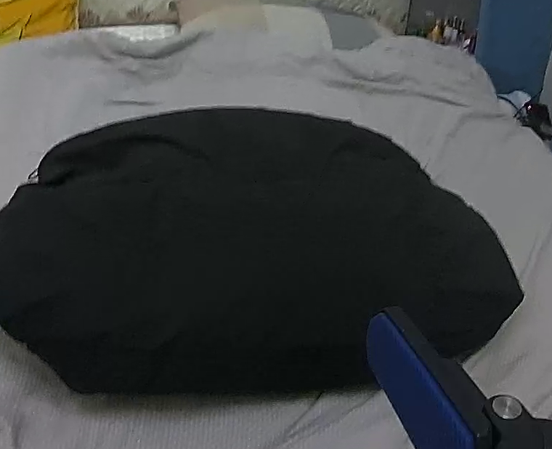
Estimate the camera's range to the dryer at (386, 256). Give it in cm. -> This photo doesn't show any dryer.
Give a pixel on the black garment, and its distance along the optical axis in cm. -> (226, 248), 34.4 centimetres
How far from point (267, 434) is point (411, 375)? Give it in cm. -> Between point (411, 375) and point (267, 434), the distance is 31.2 centimetres.
